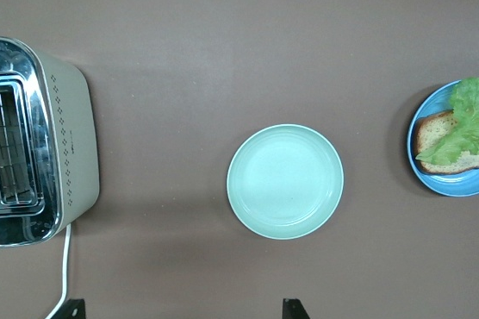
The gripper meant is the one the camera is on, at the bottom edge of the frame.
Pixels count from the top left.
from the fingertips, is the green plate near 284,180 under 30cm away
No
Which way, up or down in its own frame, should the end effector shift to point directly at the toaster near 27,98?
Up
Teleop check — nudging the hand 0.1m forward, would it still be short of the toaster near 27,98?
Yes
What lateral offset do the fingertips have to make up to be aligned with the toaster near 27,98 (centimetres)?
Left 19.5cm
